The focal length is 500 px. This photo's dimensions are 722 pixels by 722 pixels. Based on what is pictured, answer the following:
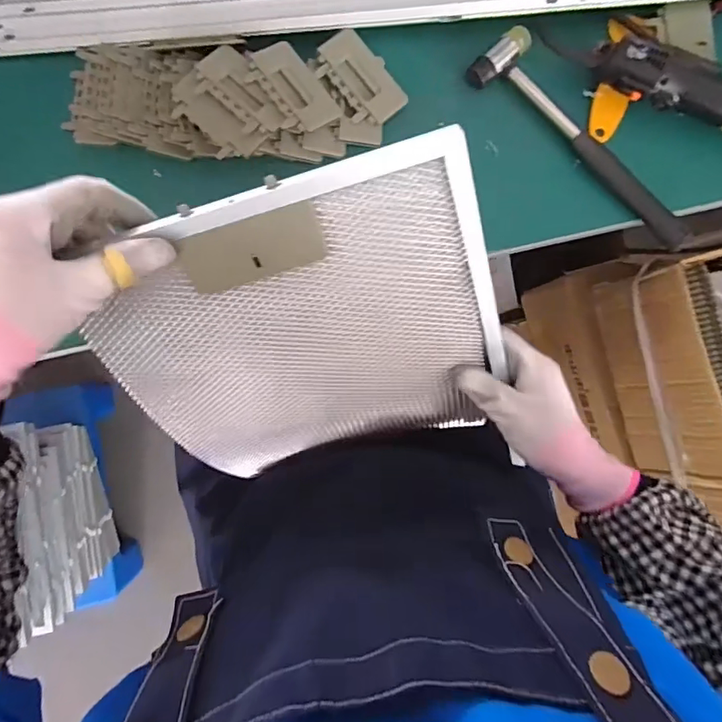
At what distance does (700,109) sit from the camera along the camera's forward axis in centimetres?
44.5

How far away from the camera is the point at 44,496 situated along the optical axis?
788 millimetres

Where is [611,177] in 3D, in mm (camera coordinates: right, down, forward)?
(226, -170, 454)

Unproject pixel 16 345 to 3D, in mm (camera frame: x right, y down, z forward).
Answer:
(-178, -9, 244)

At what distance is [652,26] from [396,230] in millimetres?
380

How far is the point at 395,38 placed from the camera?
0.441m

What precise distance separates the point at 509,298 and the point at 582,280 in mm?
299

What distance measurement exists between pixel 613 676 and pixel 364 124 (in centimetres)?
42.0

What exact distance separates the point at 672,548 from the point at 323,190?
1.112 ft

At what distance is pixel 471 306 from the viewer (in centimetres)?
34.4

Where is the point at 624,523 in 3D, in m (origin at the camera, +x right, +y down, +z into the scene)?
(0.187, 0.114, 0.383)

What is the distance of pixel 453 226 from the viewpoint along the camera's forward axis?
0.971 ft

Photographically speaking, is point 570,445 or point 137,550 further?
point 137,550

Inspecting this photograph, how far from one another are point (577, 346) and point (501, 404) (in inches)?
17.43

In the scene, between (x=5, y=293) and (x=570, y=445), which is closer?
(x=5, y=293)

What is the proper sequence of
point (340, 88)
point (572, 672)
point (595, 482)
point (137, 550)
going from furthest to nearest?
point (137, 550) → point (340, 88) → point (595, 482) → point (572, 672)

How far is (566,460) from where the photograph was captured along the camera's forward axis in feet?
1.265

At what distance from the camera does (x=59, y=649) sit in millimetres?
797

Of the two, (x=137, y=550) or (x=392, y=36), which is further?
(x=137, y=550)

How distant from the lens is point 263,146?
16.89 inches

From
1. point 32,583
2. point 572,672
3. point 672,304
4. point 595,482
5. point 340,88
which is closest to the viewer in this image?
point 572,672

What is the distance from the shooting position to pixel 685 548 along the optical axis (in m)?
0.370

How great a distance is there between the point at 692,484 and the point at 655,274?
0.241 meters
